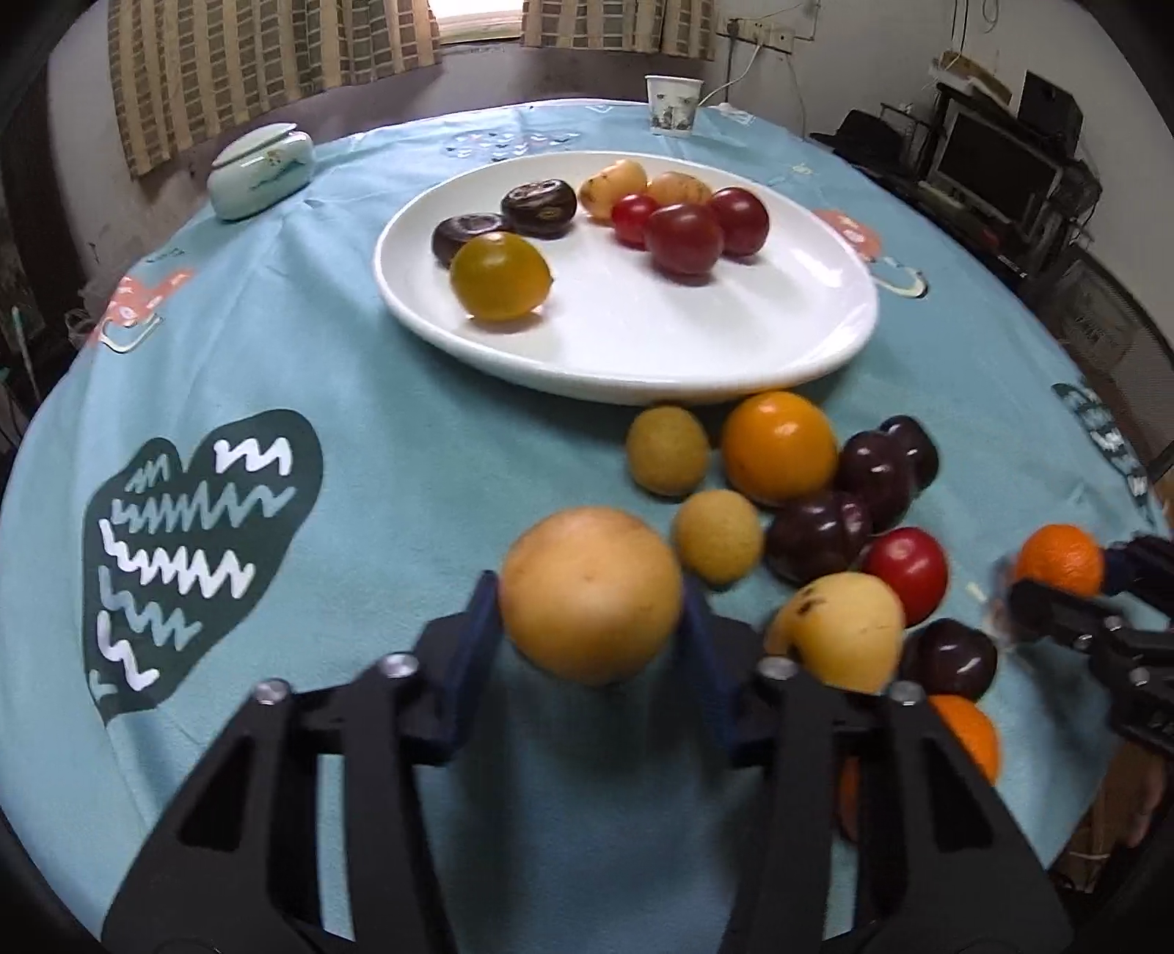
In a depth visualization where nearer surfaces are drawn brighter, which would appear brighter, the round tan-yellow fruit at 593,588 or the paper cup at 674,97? the round tan-yellow fruit
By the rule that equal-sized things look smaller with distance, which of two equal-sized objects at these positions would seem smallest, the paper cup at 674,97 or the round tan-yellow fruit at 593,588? the paper cup
